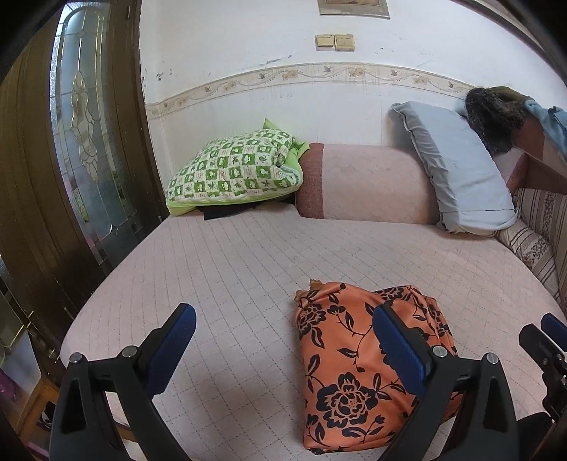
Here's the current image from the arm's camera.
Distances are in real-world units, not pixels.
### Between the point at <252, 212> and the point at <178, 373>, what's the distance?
About 59.2 cm, straight-line.

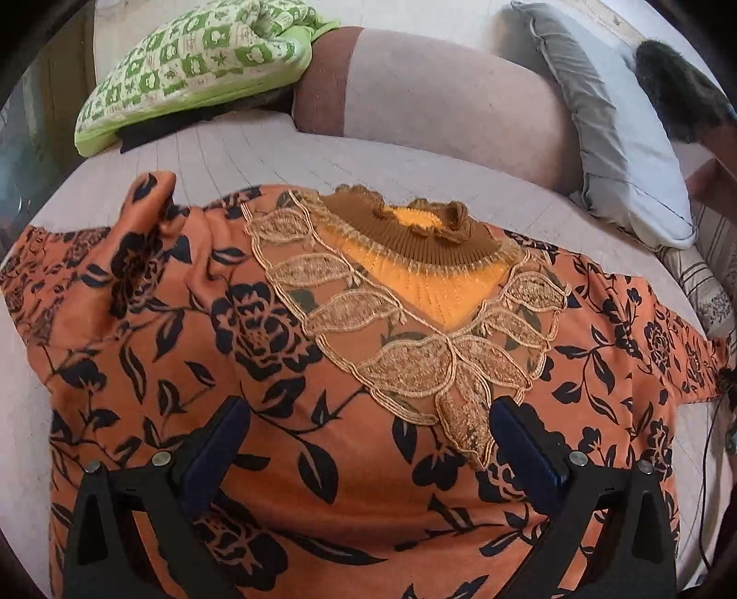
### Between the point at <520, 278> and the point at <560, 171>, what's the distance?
About 37.5 cm, straight-line.

